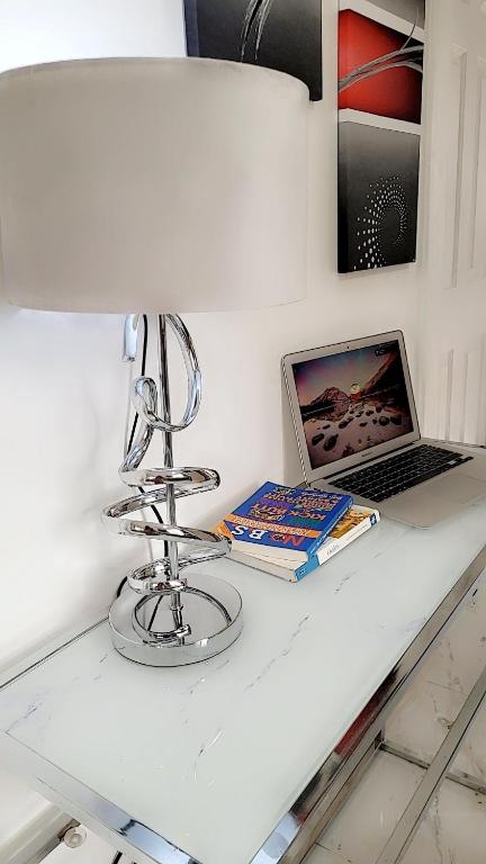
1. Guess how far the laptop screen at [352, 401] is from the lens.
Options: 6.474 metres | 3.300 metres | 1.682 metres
1.682 metres
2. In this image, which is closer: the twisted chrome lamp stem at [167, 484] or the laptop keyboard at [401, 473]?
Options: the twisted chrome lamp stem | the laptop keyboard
the twisted chrome lamp stem
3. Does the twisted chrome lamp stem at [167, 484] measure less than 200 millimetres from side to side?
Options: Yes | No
Yes
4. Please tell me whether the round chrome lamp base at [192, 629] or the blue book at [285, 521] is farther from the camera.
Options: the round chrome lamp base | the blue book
the blue book
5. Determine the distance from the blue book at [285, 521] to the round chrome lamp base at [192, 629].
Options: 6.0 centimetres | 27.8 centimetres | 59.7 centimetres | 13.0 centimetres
27.8 centimetres
